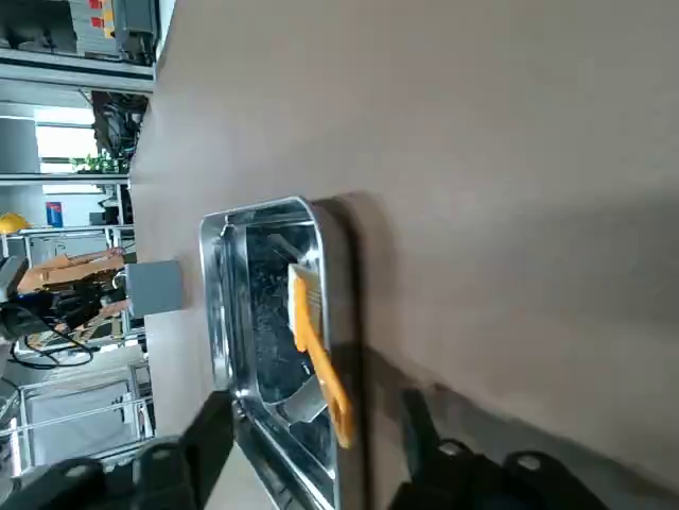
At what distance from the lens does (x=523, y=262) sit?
0.391 feet

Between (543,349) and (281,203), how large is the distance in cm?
14.8

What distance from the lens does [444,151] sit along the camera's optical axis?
14.3 centimetres

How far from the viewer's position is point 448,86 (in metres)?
0.139

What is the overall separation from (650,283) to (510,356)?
4.6 cm

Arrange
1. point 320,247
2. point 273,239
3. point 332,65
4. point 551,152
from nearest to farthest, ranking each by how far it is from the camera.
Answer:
point 551,152 < point 320,247 < point 332,65 < point 273,239

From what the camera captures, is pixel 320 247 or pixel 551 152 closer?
pixel 551 152

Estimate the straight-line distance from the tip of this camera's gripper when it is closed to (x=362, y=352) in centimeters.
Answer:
5.2

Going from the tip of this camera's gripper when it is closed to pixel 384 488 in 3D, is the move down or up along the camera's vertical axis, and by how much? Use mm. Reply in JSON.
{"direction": "down", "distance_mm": 57}

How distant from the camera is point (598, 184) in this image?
0.098 meters

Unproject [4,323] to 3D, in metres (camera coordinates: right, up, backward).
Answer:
(-0.558, -0.111, -0.677)

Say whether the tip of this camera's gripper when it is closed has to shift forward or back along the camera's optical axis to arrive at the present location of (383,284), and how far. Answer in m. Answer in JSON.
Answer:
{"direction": "forward", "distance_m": 0.027}

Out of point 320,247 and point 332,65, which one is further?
point 332,65

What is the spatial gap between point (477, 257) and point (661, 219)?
0.175ft

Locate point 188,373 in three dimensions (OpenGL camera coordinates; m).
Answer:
(-0.281, -0.215, -0.753)

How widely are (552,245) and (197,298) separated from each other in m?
0.553

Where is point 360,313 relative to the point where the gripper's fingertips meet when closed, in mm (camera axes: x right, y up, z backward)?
(18, 26, -47)

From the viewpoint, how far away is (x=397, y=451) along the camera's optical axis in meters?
0.186

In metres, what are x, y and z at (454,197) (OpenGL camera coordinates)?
(0.039, 0.020, -0.141)

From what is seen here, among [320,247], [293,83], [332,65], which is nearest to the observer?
[320,247]

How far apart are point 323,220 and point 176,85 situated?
51.8cm

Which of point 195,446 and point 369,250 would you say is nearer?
point 195,446

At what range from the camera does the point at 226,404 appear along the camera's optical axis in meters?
0.136

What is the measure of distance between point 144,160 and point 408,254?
3.666 ft

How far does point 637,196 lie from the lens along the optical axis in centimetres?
9.1

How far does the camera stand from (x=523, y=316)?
12.1 cm

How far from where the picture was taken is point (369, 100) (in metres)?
0.180
